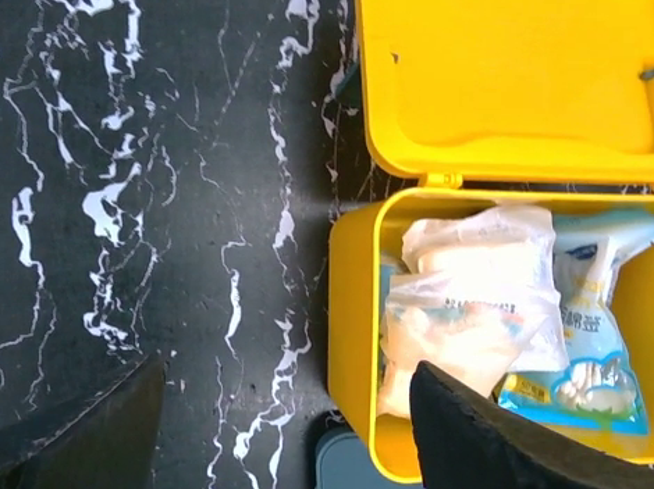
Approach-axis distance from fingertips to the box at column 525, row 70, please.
Approx. 9.4 inches.
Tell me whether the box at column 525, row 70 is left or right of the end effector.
Right.
